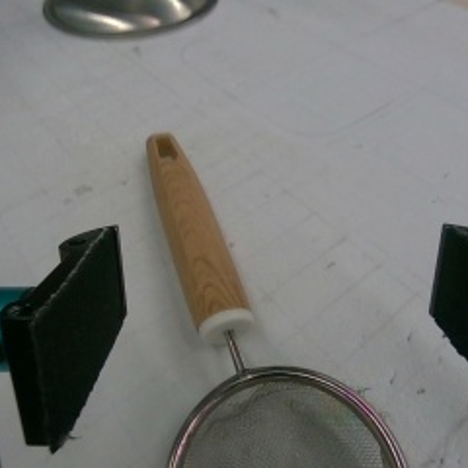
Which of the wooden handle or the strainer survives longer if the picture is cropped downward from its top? The strainer
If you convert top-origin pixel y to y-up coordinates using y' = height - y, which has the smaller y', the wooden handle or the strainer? The strainer
